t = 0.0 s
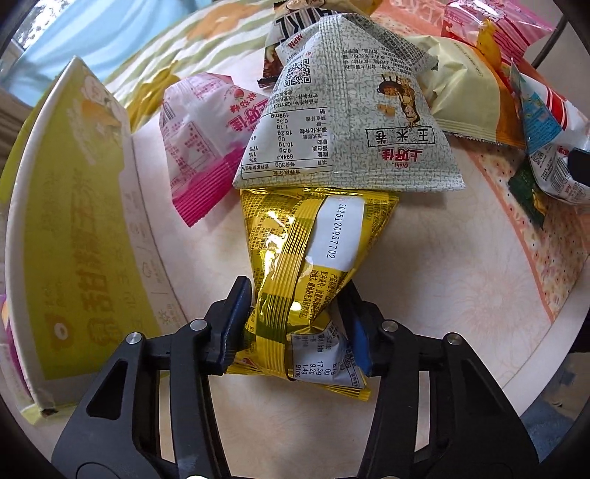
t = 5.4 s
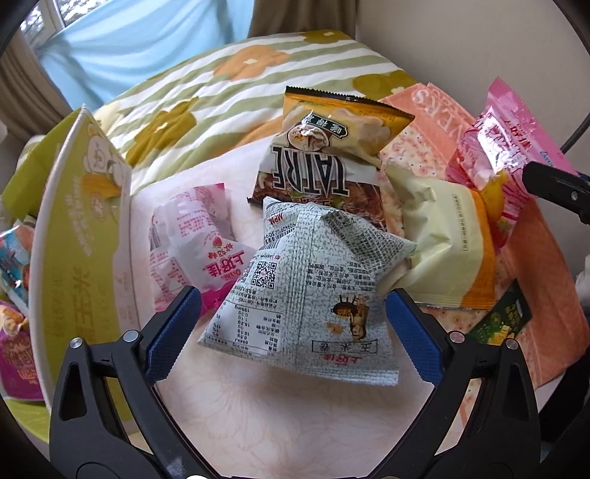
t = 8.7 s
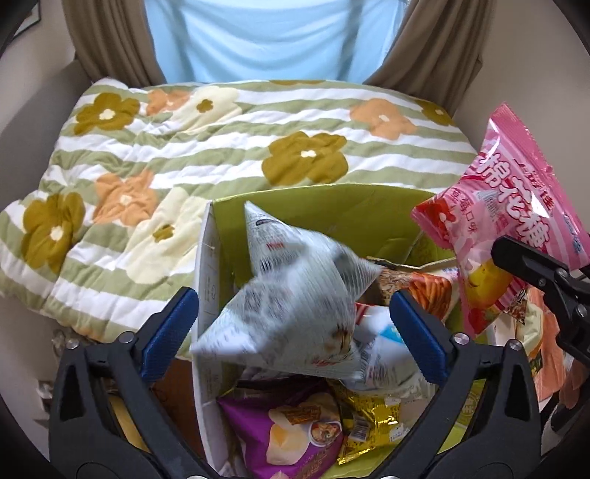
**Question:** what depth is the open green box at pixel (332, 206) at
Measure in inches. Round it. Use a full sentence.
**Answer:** Along the camera's viewing axis, the open green box at pixel (332, 206) is 9 in out.

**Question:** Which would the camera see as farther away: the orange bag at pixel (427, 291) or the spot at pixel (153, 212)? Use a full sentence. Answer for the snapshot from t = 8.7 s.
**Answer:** Checking the orange bag at pixel (427, 291) against the spot at pixel (153, 212), the farther from the camera turns out to be the spot at pixel (153, 212).

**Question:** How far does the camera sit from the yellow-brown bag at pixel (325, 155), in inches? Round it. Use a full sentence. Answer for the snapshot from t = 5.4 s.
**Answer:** Seen from the camera, the yellow-brown bag at pixel (325, 155) lies at a depth of 6 in.

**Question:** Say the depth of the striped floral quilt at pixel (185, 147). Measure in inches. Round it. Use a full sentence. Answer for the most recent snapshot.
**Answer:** The camera's distance to the striped floral quilt at pixel (185, 147) comes out to 27 in.

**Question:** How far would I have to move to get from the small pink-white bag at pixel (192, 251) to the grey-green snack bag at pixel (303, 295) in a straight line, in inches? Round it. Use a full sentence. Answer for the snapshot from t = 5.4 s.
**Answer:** The distance from the small pink-white bag at pixel (192, 251) to the grey-green snack bag at pixel (303, 295) is 3 in.

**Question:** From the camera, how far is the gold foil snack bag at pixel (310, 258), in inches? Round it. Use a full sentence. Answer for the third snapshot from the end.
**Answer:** The gold foil snack bag at pixel (310, 258) is at a depth of 3 in.

